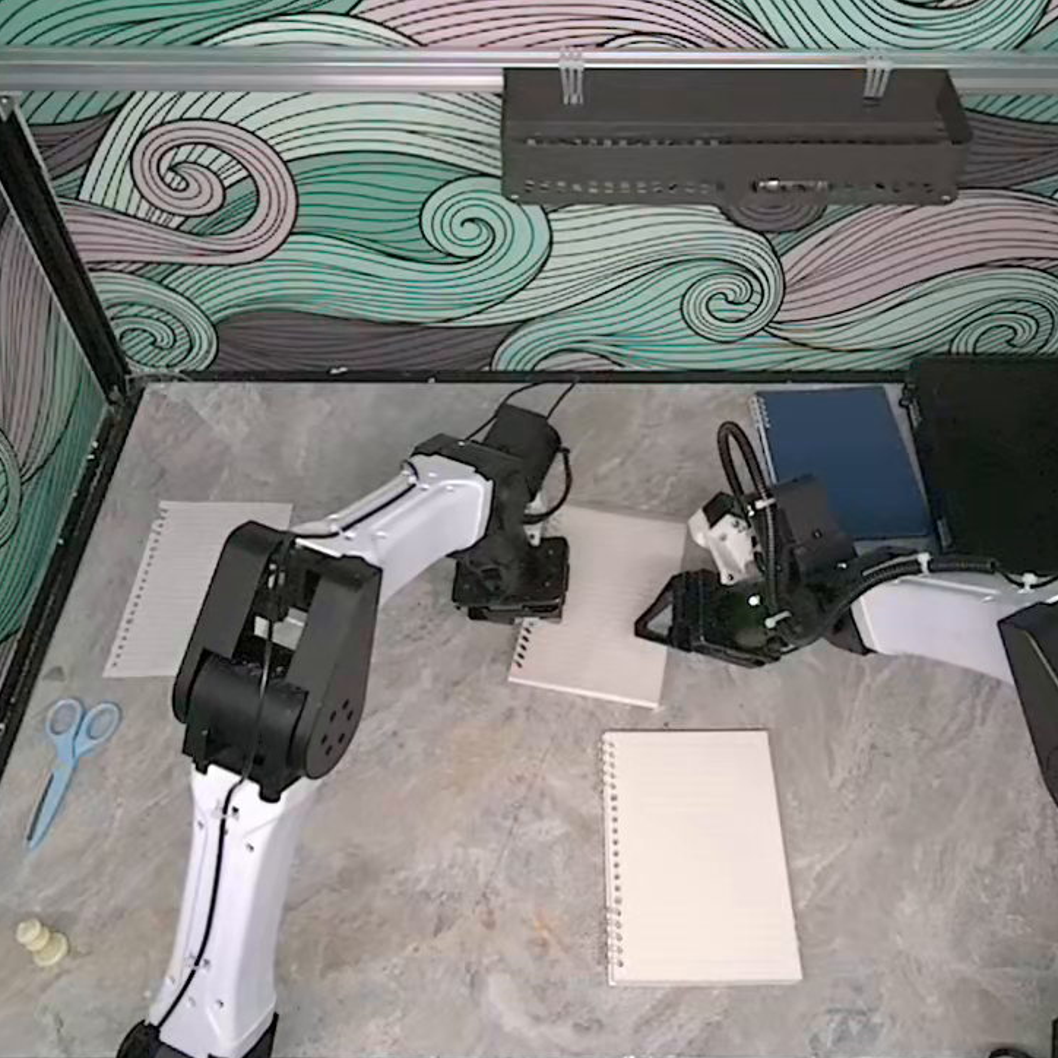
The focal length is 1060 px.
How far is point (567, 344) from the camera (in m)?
1.240
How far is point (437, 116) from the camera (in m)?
1.023
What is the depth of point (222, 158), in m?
1.063
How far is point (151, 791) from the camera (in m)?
0.916
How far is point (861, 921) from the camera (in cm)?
84.9
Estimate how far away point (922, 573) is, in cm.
69.1
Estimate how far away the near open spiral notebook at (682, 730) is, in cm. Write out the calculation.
True size ≈ 14.3 cm
Endpoints: (602, 732), (763, 729)
Size in the image = √((763 - 602)² + (732 - 729)²) = 161 px
Distance = focal length · true size / size in the image = 1060 · 14.3 / 161 = 94.1 cm
